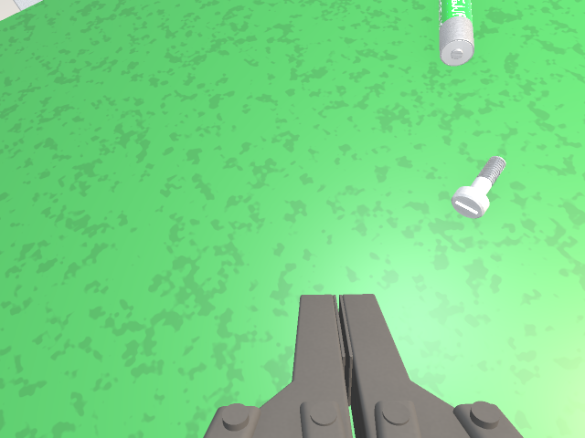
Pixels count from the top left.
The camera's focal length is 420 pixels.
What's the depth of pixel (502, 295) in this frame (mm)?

Somewhere near 174 millimeters.

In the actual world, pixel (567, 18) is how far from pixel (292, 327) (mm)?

approx 250 millimeters

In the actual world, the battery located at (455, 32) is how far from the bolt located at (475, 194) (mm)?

Roughly 106 millimeters in a straight line.

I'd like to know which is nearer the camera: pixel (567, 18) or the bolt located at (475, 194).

That would be the bolt located at (475, 194).

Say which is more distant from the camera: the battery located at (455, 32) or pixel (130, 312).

Looks like the battery located at (455, 32).

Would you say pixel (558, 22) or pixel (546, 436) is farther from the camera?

My answer is pixel (558, 22).

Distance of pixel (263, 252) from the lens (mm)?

Close to 194 millimeters.

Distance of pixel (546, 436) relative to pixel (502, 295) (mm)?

They're about 52 millimeters apart.

